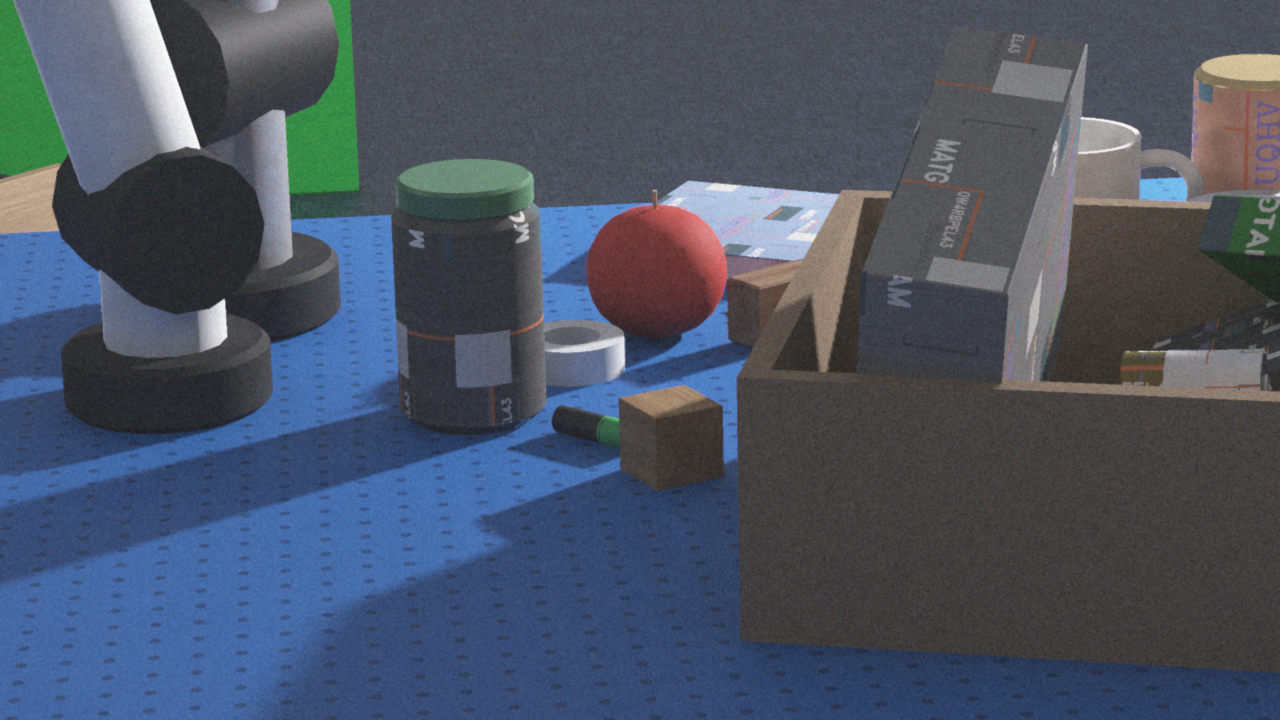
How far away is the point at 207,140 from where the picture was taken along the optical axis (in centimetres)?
190.5

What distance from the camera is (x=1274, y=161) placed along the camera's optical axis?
2.018 metres

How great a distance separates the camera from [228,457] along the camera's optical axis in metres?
1.770

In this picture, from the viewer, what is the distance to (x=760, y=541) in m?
1.511

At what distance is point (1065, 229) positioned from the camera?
64.53 inches

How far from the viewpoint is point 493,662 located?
1.514 meters

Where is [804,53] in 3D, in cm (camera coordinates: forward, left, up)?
(544.7, -25.4, 47.3)

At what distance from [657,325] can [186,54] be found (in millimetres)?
292

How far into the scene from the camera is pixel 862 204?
1.752 meters

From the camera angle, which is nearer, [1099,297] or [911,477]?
[911,477]

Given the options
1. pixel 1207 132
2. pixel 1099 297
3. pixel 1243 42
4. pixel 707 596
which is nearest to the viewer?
pixel 707 596

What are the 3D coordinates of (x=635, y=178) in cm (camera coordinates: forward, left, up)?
(477.0, 0.6, 24.5)

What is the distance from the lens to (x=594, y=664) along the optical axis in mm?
1509

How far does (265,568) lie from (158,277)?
22.2 centimetres

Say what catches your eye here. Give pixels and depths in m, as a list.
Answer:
- battery (586, 425): 1.774 m

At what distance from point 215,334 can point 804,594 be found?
442mm

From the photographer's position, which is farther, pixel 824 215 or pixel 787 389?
pixel 824 215

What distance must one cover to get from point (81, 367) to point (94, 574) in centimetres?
21.4
